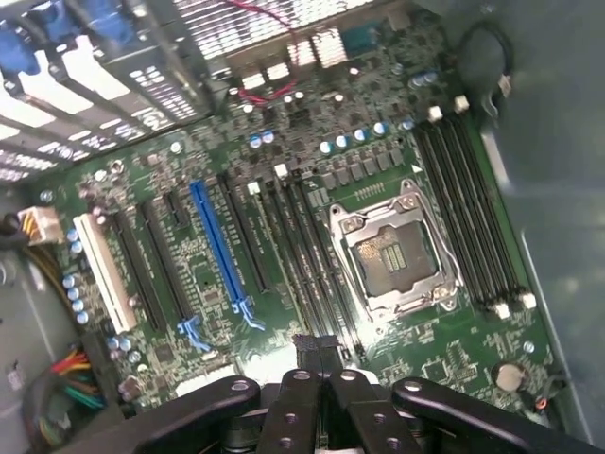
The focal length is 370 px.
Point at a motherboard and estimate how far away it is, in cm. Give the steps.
Position in the image: (335, 210)
Endpoints: (94, 332), (498, 196)
Size in the image = √((498 - 94)² + (332 - 196)²) = 426 px
True size ≈ 31.1 cm
Depth = focal length · true size / size in the image = 370 · 31.1 / 426 = 27.0 cm
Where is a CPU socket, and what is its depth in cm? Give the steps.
Position in the image: (400, 267)
Endpoints: (378, 204), (414, 309)
Size in the image = √((414 - 378)² + (309 - 204)²) = 111 px
True size ≈ 8.1 cm
Depth = focal length · true size / size in the image = 370 · 8.1 / 111 = 27.0 cm
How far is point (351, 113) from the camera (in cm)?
27.1
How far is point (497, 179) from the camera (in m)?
0.273
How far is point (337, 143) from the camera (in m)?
0.263
